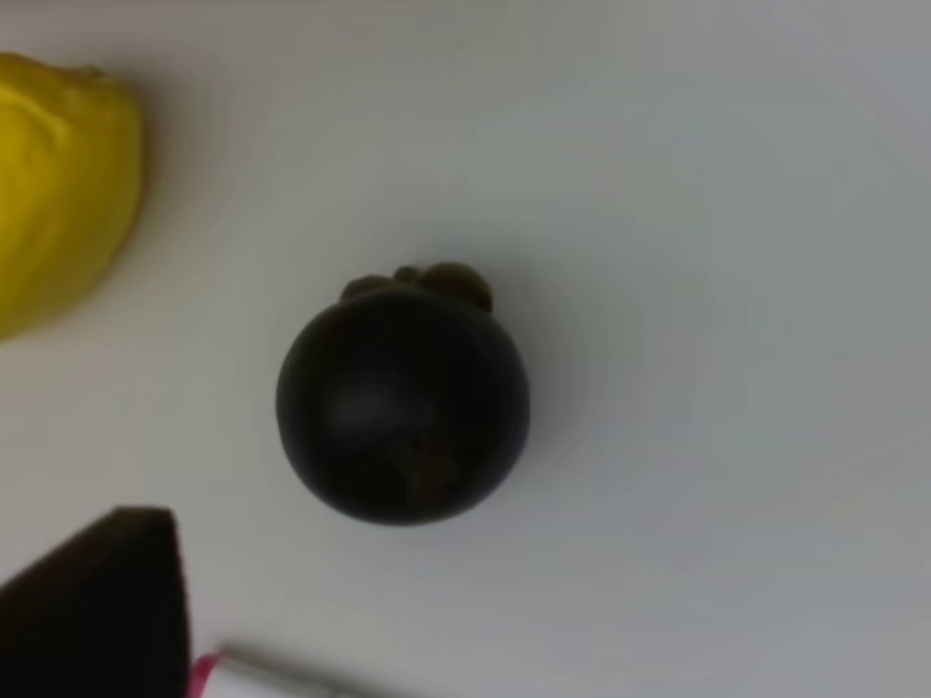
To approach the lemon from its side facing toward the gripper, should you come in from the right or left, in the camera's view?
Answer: right
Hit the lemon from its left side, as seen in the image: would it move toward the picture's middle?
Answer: yes
